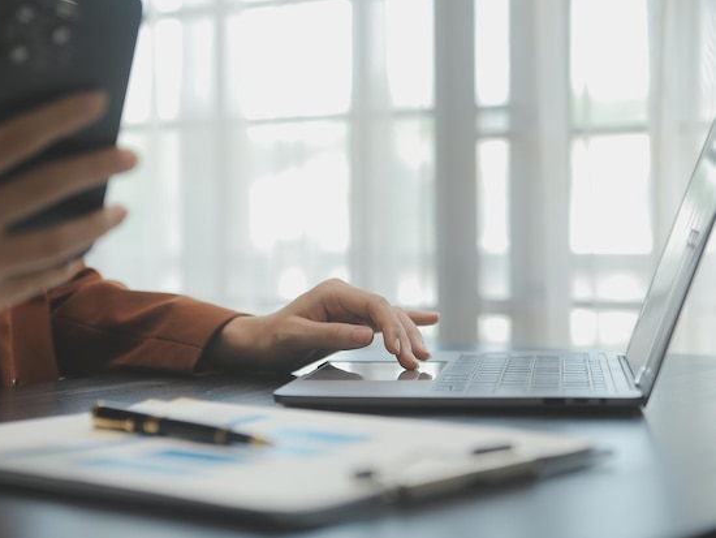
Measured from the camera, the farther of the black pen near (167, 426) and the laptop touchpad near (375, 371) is the laptop touchpad.
